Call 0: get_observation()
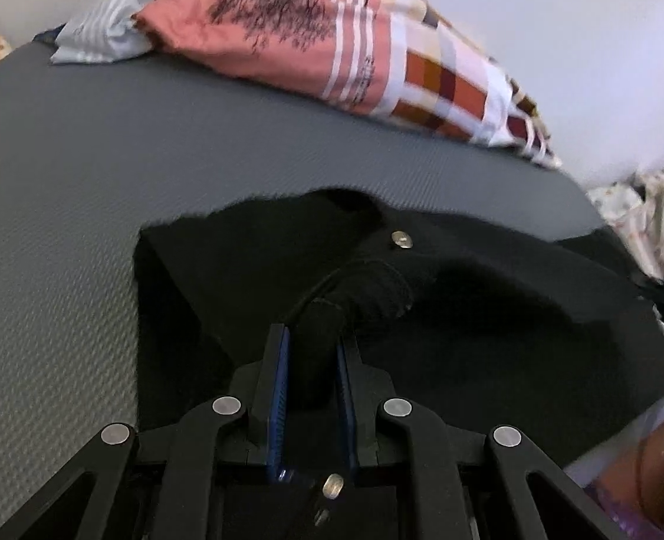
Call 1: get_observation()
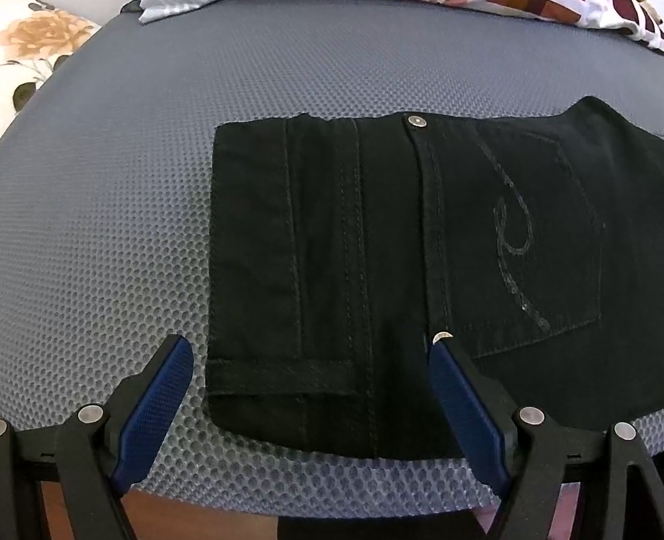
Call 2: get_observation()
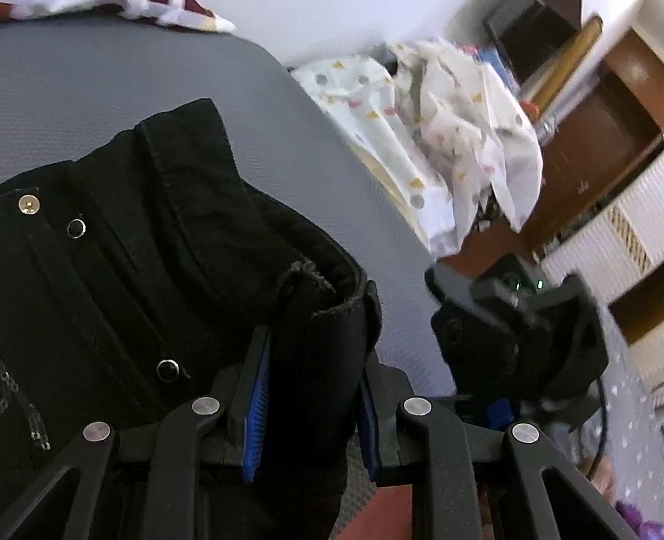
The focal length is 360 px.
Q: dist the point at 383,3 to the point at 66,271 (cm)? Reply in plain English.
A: As the crow flies, the point at 383,3 to the point at 66,271 is 92.5 cm.
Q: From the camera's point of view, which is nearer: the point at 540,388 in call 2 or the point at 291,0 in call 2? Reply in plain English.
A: Depth-wise, of the point at 540,388 in call 2 and the point at 291,0 in call 2, the nearer is the point at 540,388 in call 2.
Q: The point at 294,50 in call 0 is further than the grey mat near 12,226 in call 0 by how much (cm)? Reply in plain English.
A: Relative to the grey mat near 12,226 in call 0, the point at 294,50 in call 0 is further back by 19.4 cm.
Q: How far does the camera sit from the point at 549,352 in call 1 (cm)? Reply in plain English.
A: As far as I can tell, the point at 549,352 in call 1 is 14.1 cm from the camera.
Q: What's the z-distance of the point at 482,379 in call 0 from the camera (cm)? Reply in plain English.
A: The picture puts the point at 482,379 in call 0 at a depth of 18.1 cm.
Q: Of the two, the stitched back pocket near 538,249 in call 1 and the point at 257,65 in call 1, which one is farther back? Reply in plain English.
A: As for the stitched back pocket near 538,249 in call 1 and the point at 257,65 in call 1, the farther away is the point at 257,65 in call 1.
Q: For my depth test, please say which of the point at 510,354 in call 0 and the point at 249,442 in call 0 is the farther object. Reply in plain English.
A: As for the point at 510,354 in call 0 and the point at 249,442 in call 0, the farther away is the point at 510,354 in call 0.
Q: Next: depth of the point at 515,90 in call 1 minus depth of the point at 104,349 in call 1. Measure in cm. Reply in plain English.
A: Measured from the camera, the point at 515,90 in call 1 sits behind the point at 104,349 in call 1 by 10.1 cm.
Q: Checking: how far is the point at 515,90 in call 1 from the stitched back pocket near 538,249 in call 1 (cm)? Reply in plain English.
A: As the crow flies, the point at 515,90 in call 1 to the stitched back pocket near 538,249 in call 1 is 19.7 cm.
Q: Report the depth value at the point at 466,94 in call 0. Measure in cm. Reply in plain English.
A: From where the picture was taken, the point at 466,94 in call 0 is about 47.7 cm away.
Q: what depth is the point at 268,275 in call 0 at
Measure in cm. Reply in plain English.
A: The range from the camera to the point at 268,275 in call 0 is 17.1 cm.
